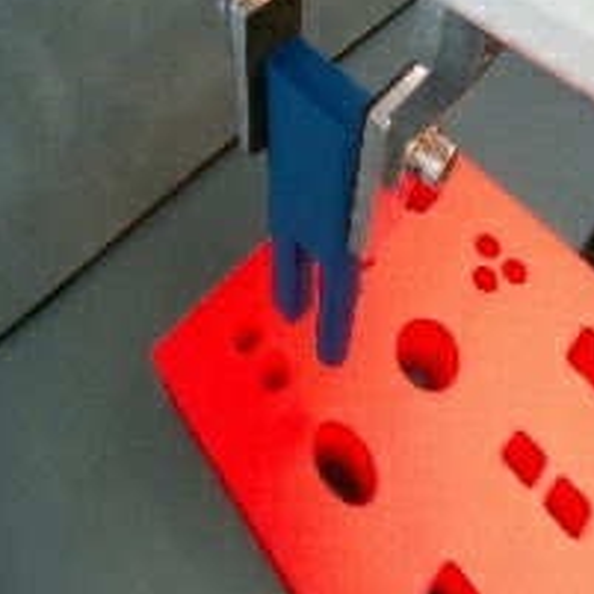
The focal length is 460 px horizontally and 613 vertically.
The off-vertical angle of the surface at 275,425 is 89 degrees.
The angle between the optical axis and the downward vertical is 31 degrees.
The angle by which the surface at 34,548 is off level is 0 degrees.
